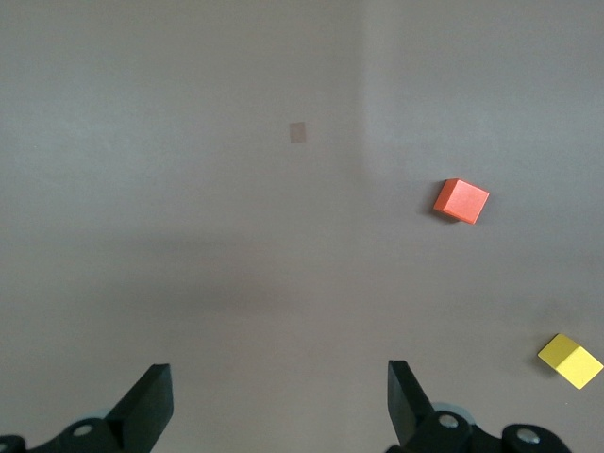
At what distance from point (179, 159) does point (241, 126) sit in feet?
0.352

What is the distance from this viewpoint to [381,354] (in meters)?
0.588

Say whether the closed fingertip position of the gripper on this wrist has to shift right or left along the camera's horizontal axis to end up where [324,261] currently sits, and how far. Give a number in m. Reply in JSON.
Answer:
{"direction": "right", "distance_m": 0.040}

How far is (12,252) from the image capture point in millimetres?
593

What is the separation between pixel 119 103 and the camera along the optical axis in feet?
1.815

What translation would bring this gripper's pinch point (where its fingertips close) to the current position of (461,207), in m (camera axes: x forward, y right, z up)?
(0.341, 0.226, 0.095)

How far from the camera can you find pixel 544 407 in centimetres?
58.7

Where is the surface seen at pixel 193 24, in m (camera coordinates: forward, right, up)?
(0.533, -0.163, 0.304)

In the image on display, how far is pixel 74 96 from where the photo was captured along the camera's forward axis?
555 mm

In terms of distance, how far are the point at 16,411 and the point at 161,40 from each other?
669 mm

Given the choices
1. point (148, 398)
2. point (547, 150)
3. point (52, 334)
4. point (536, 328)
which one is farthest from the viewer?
point (52, 334)

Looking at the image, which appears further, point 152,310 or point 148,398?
point 152,310

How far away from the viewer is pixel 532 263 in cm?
55.8

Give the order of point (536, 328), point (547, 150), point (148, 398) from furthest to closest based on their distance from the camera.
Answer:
point (536, 328) → point (547, 150) → point (148, 398)

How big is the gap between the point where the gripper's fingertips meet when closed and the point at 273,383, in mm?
480

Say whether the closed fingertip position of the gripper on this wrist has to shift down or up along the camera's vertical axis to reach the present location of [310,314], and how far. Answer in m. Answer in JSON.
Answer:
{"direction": "down", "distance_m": 0.072}

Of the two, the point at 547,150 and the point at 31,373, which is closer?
the point at 547,150

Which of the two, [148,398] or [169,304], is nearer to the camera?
[148,398]

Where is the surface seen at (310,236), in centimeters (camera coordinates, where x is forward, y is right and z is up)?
(56.7, 0.8, -0.9)

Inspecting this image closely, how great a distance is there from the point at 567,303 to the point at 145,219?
0.672 meters

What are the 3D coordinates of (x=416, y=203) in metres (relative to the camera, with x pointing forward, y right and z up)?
(0.554, 0.169, 0.041)

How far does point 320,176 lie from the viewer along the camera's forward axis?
0.554 m

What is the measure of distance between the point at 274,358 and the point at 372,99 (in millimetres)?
432

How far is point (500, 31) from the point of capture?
0.516 meters

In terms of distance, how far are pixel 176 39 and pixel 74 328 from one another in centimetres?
49.3

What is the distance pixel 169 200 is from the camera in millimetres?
570

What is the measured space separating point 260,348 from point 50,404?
38.4cm
